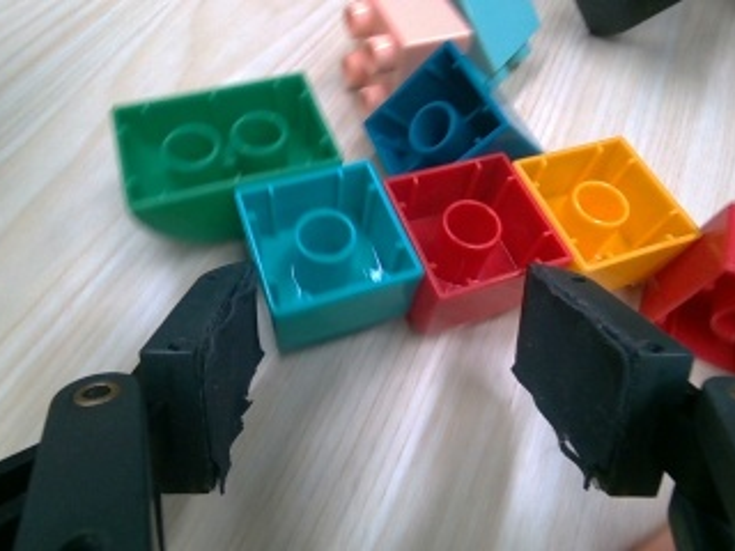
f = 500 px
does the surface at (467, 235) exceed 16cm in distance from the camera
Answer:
no
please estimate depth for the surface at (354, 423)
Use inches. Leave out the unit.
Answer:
4.3
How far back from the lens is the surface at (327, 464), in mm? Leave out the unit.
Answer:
103
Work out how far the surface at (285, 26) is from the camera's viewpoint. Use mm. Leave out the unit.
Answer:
173
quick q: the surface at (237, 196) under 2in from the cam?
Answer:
no
